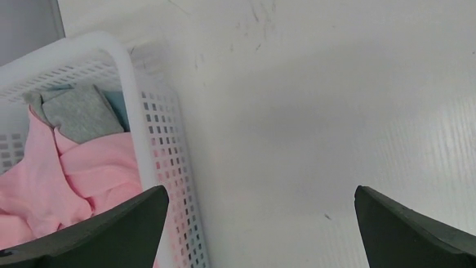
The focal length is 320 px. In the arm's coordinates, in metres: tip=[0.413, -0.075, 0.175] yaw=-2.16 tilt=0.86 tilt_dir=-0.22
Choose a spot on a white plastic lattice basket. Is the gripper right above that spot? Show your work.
White plastic lattice basket: at (87, 60)
Going straight down, the gripper lands at: (331, 158)
Offset right in the picture: about -0.195 m
Offset up in the picture: about 0.089 m
Picture right, in the arm's axes = (cos(yaw), sin(yaw)) = (cos(-2.16), sin(-2.16)) = (-0.556, -0.831)
Picture up, in the arm's axes = (-sin(yaw), cos(yaw)) = (0.831, -0.556)
Move = offset right * picture right + offset up * picture up = -0.195 * (-0.556, -0.831) + 0.089 * (0.831, -0.556) = (0.182, 0.113) m
Target = tip + move = (0.413, -0.075) + (0.182, 0.113) = (0.595, 0.038) m
Length of the move = sqrt(0.182^2 + 0.113^2) = 0.214 m
Lined up (within 0.02 m)? 0.214 >= 0.02, so no
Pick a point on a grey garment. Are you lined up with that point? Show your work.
Grey garment: at (82, 113)
Going straight down, the gripper lands at: (331, 158)
Offset right in the picture: about -0.228 m
Offset up in the picture: about 0.042 m
Picture right, in the arm's axes = (cos(yaw), sin(yaw)) = (cos(-2.16), sin(-2.16)) = (-0.556, -0.831)
Picture up, in the arm's axes = (-sin(yaw), cos(yaw)) = (0.831, -0.556)
Move = offset right * picture right + offset up * picture up = -0.228 * (-0.556, -0.831) + 0.042 * (0.831, -0.556) = (0.162, 0.166) m
Target = tip + move = (0.413, -0.075) + (0.162, 0.166) = (0.575, 0.091) m
Length of the move = sqrt(0.162^2 + 0.166^2) = 0.232 m
Lined up (within 0.02 m)? 0.232 >= 0.02, so no
